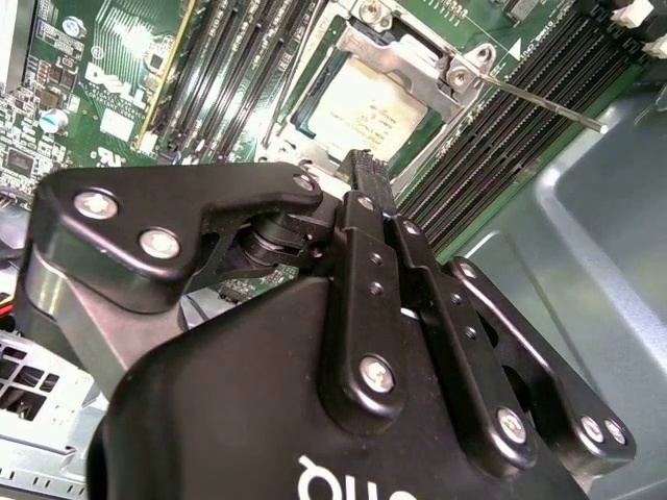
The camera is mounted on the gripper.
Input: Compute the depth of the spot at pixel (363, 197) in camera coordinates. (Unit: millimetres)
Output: 138 mm.
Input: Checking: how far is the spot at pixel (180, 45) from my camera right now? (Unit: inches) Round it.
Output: 7 in.
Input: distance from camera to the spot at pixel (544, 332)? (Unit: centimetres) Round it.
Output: 17 cm.
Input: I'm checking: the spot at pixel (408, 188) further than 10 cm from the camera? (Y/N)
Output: Y.
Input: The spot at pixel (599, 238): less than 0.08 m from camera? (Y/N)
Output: N.
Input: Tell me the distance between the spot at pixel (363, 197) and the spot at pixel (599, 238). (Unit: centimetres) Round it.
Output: 11 cm.
